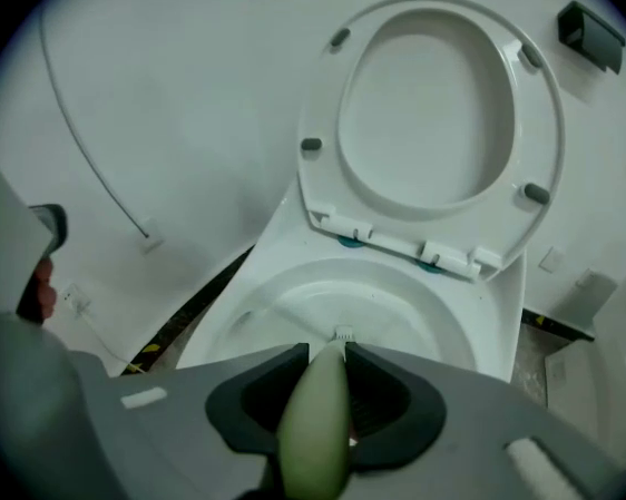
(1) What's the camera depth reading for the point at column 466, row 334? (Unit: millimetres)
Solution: 138 mm
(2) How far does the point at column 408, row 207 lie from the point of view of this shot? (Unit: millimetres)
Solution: 194 mm
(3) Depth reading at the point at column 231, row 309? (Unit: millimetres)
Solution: 209 mm
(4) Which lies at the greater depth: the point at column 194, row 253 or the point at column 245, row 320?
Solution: the point at column 194, row 253
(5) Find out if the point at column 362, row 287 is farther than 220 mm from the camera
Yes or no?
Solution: yes
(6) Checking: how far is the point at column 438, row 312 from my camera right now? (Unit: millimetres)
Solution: 188 mm
